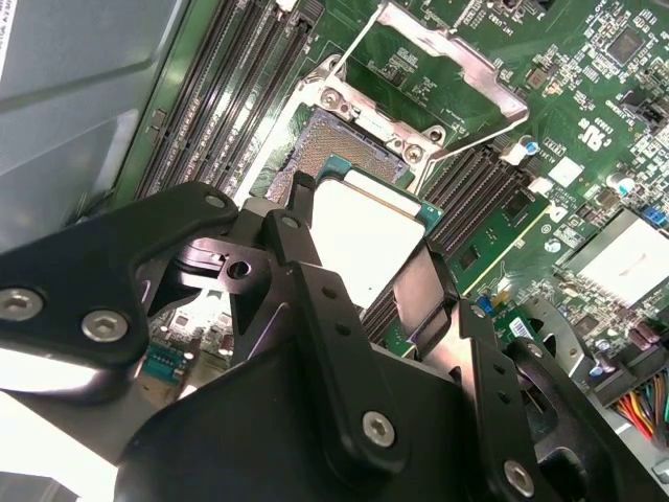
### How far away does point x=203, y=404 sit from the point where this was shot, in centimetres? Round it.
Looks like 7 cm.

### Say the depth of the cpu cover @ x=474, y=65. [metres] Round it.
Depth: 0.13 m.

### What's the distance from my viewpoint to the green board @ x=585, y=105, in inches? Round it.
Depth: 7 in.

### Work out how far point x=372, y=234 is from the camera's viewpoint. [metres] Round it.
The depth is 0.15 m.

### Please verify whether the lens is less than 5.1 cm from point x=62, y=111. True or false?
false

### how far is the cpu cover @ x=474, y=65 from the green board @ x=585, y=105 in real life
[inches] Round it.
4 in

